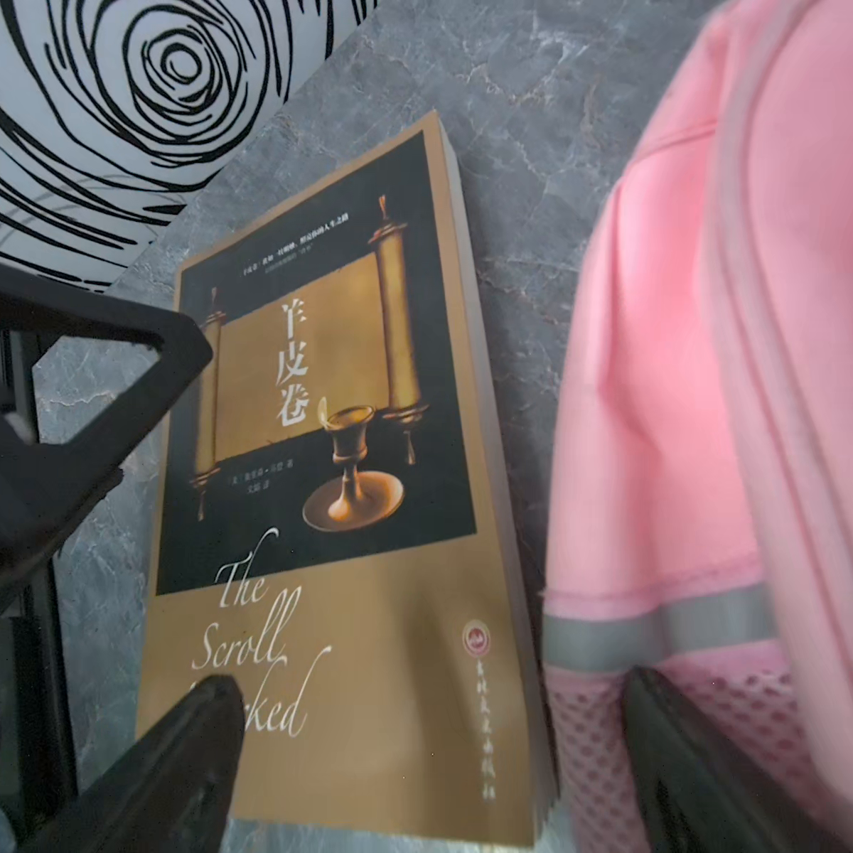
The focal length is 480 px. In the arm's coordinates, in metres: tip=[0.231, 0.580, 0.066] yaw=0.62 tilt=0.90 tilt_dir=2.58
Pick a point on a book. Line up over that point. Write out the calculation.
Book: at (338, 564)
Going straight down, the gripper lands at: (476, 676)
Error right in the image ≈ -0.045 m
Error up in the image ≈ 0.028 m
Image right, in the arm's axes = (cos(yaw), sin(yaw)) = (cos(0.62), sin(0.62)) = (0.814, 0.581)
Image up, in the arm's axes = (-sin(yaw), cos(yaw)) = (-0.581, 0.814)
Move = error right × image right + error up × image up = -0.045 × (0.814, 0.581) + 0.028 × (-0.581, 0.814) = (-0.053, -0.003) m
Goal = tip + move = (0.231, 0.580) + (-0.053, -0.003) = (0.178, 0.577) m
Distance to move = √((-0.053)² + (-0.003)²) = 0.053 m
Already lined up (within 0.02 m)? 0.053 ≥ 0.02, so no
